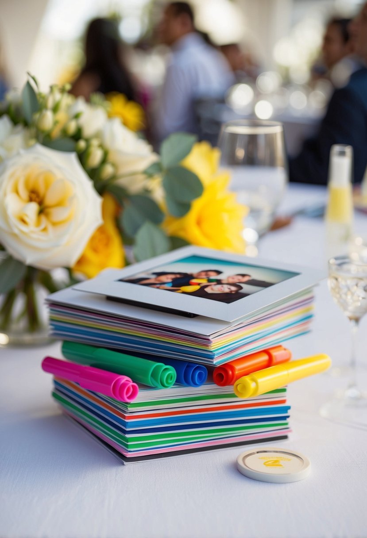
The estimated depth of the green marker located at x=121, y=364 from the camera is 704 mm.
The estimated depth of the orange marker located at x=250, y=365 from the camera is 716 mm.
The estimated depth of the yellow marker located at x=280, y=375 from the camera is 716 mm.
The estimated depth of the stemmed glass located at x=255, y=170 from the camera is 1107 mm.
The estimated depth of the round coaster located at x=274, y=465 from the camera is 690 mm.
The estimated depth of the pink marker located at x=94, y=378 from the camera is 703 mm.
